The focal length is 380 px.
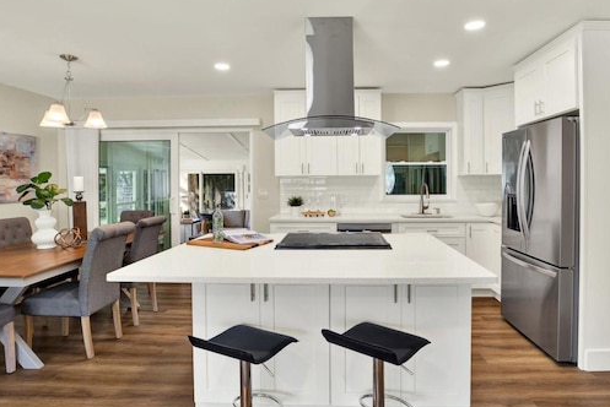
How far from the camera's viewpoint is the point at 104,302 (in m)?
3.13

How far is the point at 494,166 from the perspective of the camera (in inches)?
170

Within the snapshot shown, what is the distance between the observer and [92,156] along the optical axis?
5282 millimetres

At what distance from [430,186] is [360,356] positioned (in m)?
3.23

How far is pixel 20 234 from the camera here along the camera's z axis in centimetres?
396

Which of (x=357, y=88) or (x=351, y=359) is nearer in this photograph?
(x=351, y=359)

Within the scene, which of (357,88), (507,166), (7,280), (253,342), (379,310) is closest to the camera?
(253,342)

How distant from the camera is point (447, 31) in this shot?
2776 millimetres

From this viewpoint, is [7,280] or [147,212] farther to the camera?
[147,212]

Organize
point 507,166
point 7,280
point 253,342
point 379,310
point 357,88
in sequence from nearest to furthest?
1. point 253,342
2. point 379,310
3. point 7,280
4. point 507,166
5. point 357,88

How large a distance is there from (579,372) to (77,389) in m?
3.33

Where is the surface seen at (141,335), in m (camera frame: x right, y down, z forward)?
(-1.39, 1.12, 3.44)

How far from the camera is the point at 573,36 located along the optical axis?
255 cm

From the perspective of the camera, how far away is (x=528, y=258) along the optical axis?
3.01m

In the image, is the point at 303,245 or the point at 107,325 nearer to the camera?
the point at 303,245

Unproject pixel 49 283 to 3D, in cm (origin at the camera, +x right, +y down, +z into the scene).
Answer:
(-242, 76, 386)

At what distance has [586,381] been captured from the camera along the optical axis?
245 centimetres

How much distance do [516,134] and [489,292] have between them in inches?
80.1

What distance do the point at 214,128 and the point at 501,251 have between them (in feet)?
12.1

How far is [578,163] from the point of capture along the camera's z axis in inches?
101

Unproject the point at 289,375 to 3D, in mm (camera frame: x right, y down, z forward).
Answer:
(-81, 939, 2155)

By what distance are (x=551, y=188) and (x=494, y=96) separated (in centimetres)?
201

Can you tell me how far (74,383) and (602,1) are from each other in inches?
164
